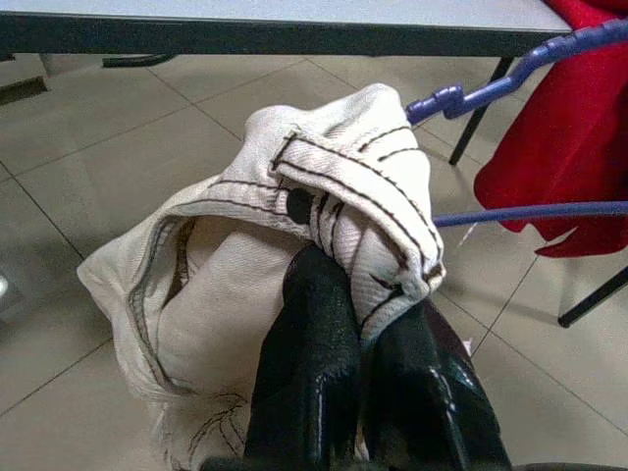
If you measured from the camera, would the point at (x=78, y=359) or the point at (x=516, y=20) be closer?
The point at (x=516, y=20).
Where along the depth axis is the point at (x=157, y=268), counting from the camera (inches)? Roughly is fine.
5 inches.
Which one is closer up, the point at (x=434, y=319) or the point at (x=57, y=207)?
The point at (x=434, y=319).
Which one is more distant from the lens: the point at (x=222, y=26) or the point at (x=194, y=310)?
The point at (x=222, y=26).
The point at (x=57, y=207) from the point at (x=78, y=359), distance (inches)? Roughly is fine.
17 inches.
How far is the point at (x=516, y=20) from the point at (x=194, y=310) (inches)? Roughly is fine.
9 inches.
